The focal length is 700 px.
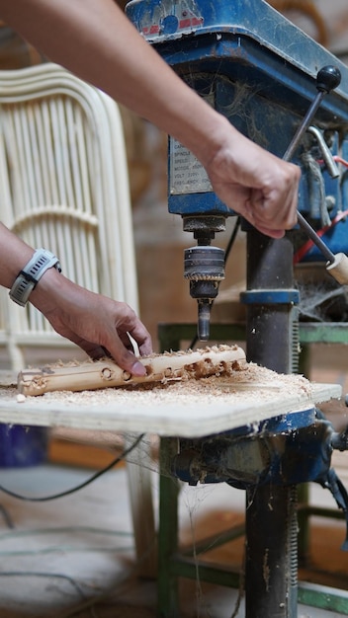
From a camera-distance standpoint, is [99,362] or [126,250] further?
[126,250]

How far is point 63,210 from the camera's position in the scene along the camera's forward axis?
5.68ft

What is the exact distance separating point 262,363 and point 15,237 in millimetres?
465

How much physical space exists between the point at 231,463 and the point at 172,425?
0.36 metres

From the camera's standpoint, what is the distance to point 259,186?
0.81 metres

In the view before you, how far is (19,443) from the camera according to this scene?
2.62 m

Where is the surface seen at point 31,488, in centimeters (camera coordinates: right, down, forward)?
(-52, 66, 255)

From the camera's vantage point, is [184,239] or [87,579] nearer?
[87,579]

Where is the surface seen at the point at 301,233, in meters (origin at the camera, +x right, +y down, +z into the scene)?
(0.24, -0.14, 1.32)

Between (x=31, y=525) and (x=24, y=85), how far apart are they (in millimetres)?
1284

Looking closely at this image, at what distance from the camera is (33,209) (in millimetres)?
1783

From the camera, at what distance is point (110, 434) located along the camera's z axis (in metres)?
1.00

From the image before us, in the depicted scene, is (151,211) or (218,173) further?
(151,211)

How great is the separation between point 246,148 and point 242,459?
1.58 feet

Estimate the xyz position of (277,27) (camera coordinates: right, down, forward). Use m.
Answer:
(0.16, -0.43, 1.06)

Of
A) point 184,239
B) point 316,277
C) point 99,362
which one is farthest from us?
point 184,239

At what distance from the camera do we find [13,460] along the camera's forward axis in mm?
2662

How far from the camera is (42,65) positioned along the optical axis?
174 cm

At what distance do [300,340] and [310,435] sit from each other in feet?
0.66

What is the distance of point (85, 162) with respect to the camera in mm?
1690

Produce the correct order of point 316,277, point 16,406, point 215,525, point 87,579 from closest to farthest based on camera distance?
point 16,406 → point 316,277 → point 87,579 → point 215,525

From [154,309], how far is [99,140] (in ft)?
4.92

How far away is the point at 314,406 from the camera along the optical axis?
991 millimetres
